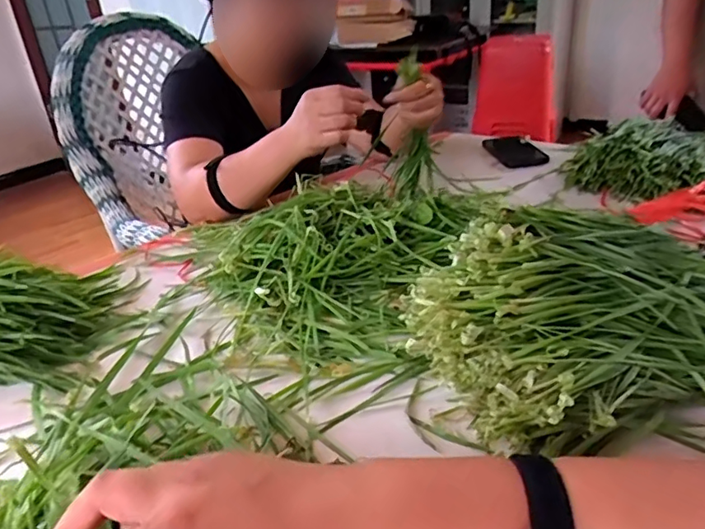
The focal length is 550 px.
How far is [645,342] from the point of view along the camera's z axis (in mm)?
430

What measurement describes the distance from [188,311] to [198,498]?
1.228ft

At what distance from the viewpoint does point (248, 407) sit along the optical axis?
0.467m

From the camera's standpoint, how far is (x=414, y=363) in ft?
1.682

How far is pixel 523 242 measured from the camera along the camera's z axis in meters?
0.411

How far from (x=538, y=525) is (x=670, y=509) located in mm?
69

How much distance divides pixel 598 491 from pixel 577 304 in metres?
0.177

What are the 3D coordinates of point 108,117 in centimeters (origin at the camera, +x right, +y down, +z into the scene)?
(-58.2, -35.0, 131.3)

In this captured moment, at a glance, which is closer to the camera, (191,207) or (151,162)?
(191,207)

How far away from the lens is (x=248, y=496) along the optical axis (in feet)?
0.848

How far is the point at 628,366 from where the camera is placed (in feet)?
1.326

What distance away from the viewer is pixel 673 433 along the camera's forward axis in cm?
41.3

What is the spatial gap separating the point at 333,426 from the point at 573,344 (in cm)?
19.7

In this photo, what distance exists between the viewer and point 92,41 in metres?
1.270

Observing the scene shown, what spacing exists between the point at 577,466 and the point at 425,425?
16.9 cm

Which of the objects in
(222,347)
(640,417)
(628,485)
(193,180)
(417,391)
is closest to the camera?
(628,485)

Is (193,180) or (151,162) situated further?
(151,162)

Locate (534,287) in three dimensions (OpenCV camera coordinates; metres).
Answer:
(0.141, 0.018, 0.426)

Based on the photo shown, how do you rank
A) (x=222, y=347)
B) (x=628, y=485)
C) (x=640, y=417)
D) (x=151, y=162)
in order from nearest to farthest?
(x=628, y=485) < (x=640, y=417) < (x=222, y=347) < (x=151, y=162)

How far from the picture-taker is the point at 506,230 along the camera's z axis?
42.2 cm

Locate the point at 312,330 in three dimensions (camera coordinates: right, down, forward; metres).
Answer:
(-0.040, 0.067, 0.554)

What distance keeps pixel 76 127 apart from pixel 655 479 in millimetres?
1315

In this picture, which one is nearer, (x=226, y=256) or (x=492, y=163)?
(x=226, y=256)
